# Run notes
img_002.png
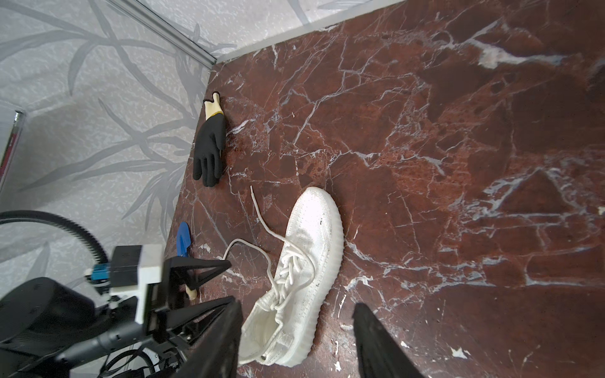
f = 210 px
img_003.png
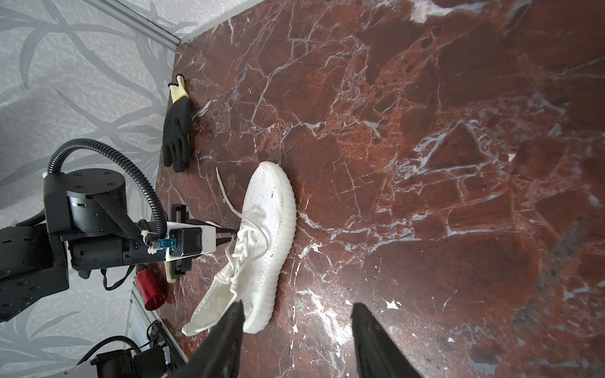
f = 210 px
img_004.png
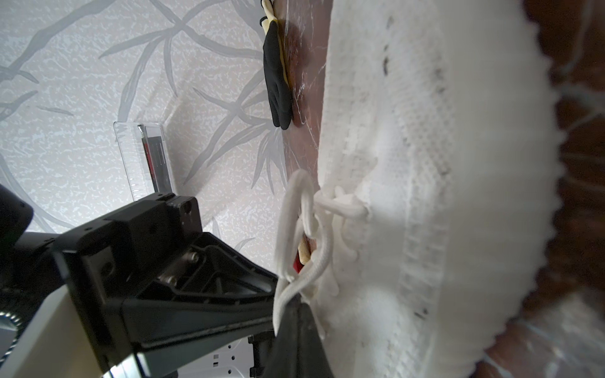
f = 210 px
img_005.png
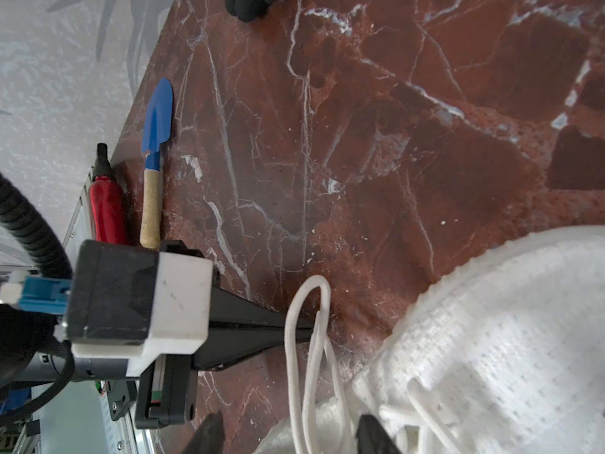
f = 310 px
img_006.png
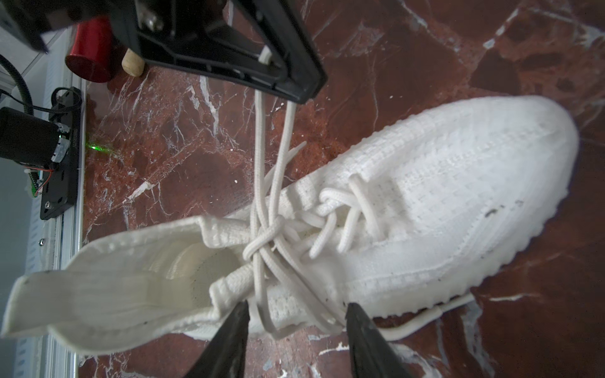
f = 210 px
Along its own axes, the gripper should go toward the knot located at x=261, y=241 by 1 centimetre left and 3 centimetres up.
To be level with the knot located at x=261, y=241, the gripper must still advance 1 centimetre.
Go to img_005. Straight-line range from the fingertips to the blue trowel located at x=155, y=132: 40 centimetres.
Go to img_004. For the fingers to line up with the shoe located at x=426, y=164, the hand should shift 4 centimetres right.
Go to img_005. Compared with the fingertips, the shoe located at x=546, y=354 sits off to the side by 10 centimetres right.
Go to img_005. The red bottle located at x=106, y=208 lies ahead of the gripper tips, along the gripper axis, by 35 centimetres.
